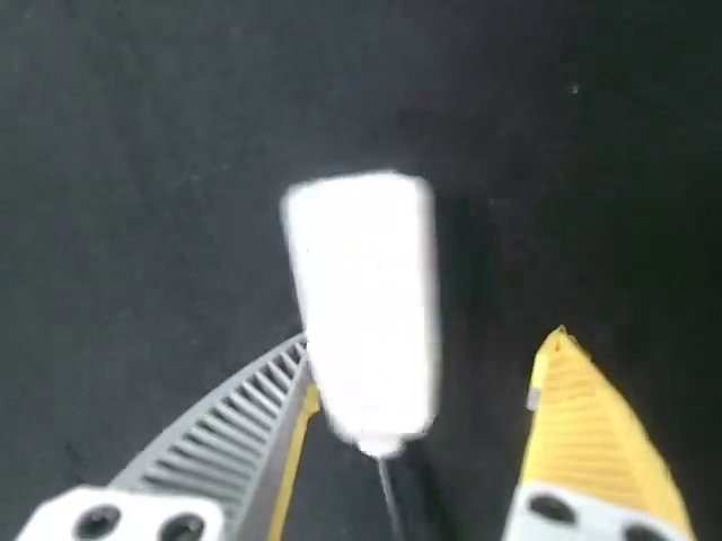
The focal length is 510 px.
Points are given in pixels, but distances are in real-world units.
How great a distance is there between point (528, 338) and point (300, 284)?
50mm

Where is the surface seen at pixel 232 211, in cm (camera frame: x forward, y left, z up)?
(10.9, 2.5, 1.1)

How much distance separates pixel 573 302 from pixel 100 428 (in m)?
0.113

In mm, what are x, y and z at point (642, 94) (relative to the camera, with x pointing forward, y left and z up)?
(95, -54, 31)

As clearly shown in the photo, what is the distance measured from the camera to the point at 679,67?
9.3 cm

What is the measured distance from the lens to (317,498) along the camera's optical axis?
0.408 feet

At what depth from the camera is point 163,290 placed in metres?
0.116

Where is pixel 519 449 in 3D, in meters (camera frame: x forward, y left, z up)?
(0.116, -0.039, -0.042)

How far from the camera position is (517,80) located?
0.320 ft

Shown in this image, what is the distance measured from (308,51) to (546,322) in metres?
0.073

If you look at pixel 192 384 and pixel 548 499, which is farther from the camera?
pixel 192 384

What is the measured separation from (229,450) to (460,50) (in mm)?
84

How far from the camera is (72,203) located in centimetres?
11.4

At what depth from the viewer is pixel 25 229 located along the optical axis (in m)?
0.117

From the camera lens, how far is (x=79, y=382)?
0.124m

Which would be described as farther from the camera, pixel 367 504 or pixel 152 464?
pixel 367 504

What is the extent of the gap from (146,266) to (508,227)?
0.079 m

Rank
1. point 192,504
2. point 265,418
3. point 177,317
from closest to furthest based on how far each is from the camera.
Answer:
1. point 192,504
2. point 265,418
3. point 177,317

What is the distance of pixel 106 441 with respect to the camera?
0.126 meters

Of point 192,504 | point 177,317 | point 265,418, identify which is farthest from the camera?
point 177,317

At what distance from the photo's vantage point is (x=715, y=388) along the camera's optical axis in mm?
108

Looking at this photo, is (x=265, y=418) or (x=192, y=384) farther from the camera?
(x=192, y=384)
